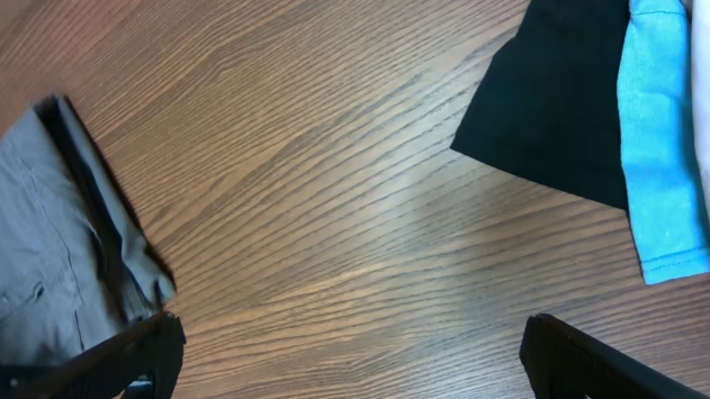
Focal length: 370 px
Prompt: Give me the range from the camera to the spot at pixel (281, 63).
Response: about 30.0 cm

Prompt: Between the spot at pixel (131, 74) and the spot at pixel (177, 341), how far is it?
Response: about 34.6 cm

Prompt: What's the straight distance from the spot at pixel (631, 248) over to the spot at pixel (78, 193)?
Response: about 49.1 cm

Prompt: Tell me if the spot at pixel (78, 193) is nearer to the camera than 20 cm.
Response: no

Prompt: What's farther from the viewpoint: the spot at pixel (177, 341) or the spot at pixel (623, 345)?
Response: the spot at pixel (623, 345)

